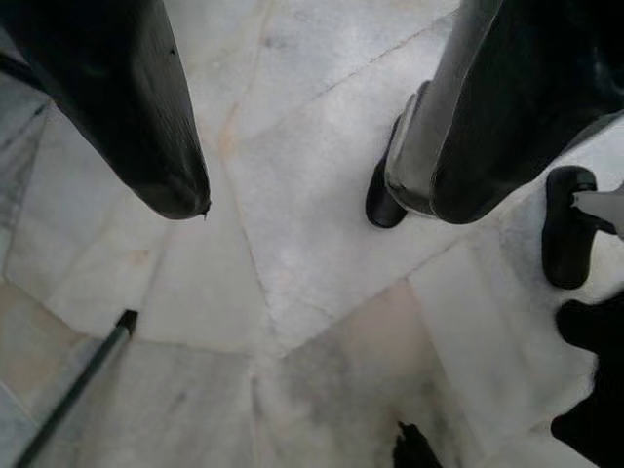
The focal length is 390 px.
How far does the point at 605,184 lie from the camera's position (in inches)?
23.62

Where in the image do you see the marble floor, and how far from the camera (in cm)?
(292, 322), 58.9 cm

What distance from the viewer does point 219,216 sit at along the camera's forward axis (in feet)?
1.940

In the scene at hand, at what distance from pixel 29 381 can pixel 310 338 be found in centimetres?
42.4

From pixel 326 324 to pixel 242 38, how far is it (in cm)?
45.9

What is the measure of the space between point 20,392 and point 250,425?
0.345 metres

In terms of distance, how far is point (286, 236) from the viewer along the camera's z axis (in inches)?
23.32

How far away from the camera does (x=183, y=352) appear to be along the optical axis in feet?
1.918

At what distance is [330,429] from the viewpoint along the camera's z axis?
22.93 inches

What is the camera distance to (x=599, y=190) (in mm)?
597

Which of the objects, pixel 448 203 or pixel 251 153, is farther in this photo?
pixel 251 153

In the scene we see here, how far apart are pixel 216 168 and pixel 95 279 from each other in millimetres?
250

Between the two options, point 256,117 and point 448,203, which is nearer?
point 448,203

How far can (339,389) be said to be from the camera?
0.585 metres

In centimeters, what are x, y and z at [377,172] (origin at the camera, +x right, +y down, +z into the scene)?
(9.8, -10.4, 58.8)

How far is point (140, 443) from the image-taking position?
57.7cm

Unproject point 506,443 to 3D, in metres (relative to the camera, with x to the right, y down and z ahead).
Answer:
(0.291, 0.302, 0.580)
